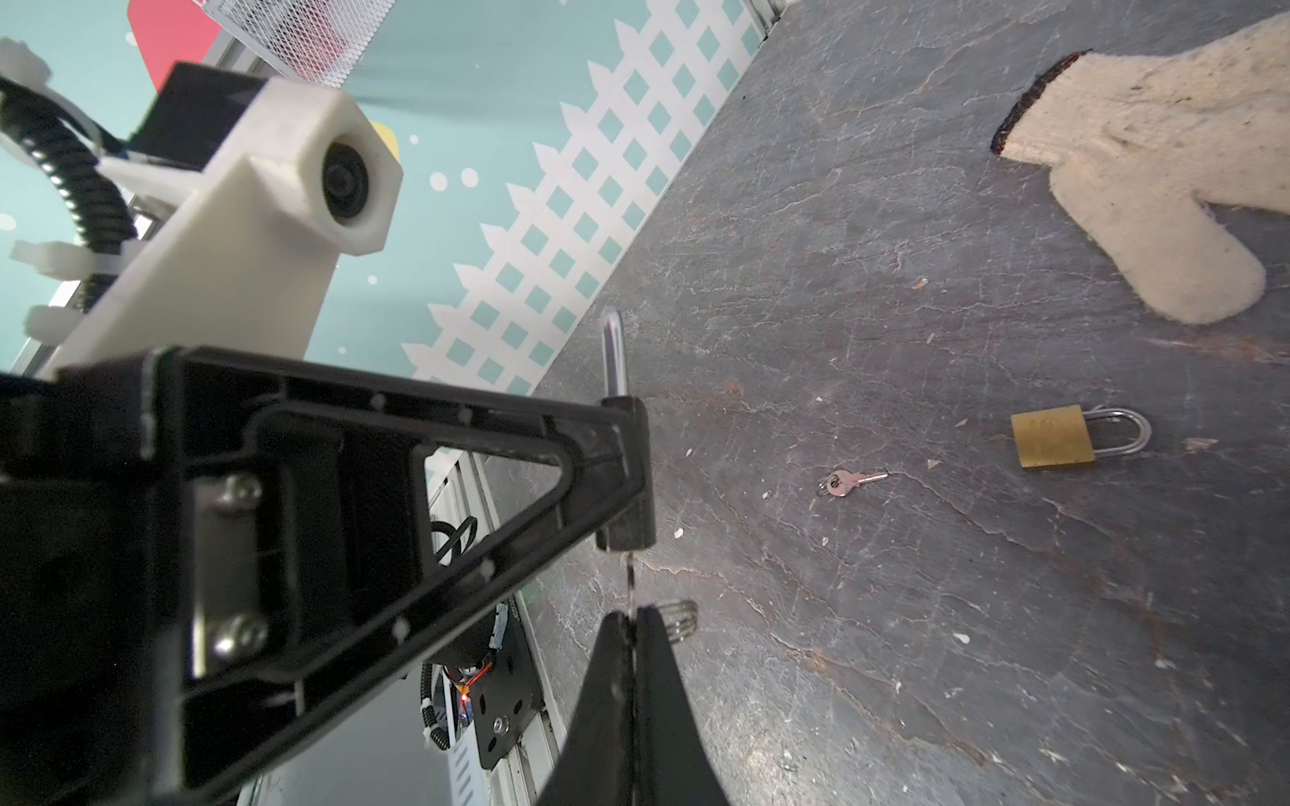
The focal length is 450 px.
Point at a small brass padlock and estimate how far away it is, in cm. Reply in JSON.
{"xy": [1050, 432], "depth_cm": 19.7}
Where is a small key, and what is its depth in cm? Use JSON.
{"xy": [840, 482], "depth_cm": 26.1}
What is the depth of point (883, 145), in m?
0.359
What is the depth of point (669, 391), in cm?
41.0
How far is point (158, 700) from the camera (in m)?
0.063
